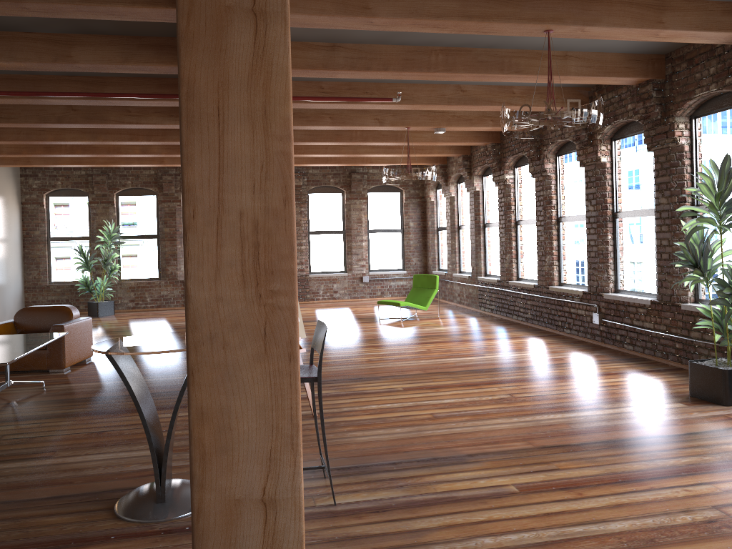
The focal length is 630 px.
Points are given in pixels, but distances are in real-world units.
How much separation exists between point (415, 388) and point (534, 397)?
114 centimetres

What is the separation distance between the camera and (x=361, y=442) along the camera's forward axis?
4.59 m

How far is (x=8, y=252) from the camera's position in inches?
521

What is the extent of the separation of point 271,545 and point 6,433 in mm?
4341

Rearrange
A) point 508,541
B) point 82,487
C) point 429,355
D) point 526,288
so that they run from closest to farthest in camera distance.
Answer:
point 508,541 → point 82,487 → point 429,355 → point 526,288

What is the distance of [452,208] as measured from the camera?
14.0 m

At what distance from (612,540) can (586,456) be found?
1.18 metres

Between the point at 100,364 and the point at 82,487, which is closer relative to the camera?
the point at 82,487

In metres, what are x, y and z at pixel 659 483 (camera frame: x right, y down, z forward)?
(1.70, 1.38, 3.67)

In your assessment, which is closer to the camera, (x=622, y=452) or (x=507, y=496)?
(x=507, y=496)

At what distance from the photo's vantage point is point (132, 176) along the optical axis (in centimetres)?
1452

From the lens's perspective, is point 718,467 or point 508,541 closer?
point 508,541

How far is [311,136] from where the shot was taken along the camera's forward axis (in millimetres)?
10525

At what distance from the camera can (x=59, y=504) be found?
3.62 meters

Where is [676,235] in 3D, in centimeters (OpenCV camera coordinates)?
(337, -11, 687)

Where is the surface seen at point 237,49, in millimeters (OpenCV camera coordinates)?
(-336, -512, 1657)

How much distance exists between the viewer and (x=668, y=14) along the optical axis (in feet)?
17.1

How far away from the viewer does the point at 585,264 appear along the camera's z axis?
8.98m

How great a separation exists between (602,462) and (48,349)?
6276 mm

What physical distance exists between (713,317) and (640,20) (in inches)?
105

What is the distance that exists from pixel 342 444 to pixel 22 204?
485 inches

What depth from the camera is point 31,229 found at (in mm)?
14133

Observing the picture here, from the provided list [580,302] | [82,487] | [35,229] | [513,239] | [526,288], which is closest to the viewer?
[82,487]
